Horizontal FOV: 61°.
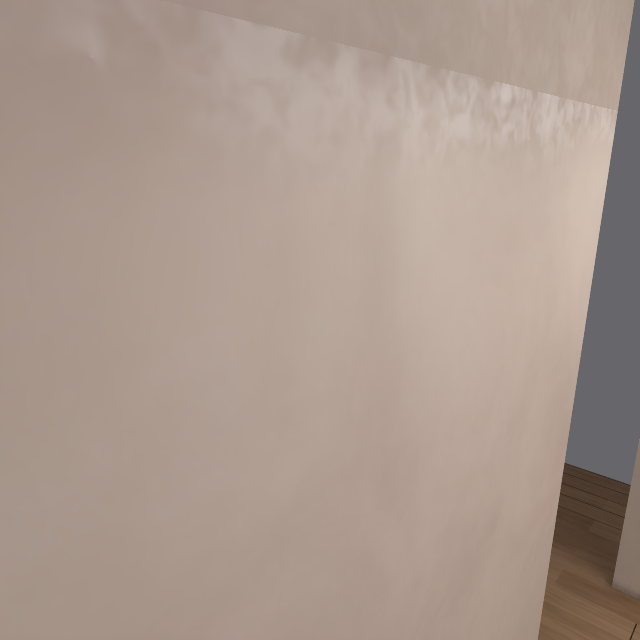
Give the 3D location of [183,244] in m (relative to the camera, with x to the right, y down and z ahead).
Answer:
(-0.086, -0.048, 0.339)

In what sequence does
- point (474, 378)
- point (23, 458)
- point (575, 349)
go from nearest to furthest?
point (23, 458), point (474, 378), point (575, 349)

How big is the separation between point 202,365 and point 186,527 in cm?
11.9

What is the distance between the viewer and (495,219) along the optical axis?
0.677 meters

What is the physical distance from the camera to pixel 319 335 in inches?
17.97

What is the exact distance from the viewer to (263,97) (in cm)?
36.5

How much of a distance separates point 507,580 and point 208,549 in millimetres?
806

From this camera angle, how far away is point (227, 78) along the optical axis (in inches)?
13.41

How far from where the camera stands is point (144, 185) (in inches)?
12.26

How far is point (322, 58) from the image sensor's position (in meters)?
0.400

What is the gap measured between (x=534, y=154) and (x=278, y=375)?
20.53 inches

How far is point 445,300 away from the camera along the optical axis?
616mm

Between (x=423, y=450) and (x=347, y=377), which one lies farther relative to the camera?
(x=423, y=450)

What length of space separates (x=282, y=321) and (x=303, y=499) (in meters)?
0.172

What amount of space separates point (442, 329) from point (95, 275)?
1.384 ft

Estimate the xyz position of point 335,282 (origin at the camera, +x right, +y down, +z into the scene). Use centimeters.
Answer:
(1.3, -3.2, 46.0)

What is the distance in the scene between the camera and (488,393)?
76.5 cm

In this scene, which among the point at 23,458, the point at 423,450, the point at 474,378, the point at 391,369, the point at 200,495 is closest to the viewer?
the point at 23,458

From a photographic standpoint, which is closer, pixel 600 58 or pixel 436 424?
pixel 436 424

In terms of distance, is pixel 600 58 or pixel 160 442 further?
pixel 600 58

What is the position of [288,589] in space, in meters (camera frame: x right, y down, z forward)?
(-0.029, 0.246, 0.490)

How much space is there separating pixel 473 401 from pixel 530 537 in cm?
51.4

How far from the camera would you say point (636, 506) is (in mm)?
2292
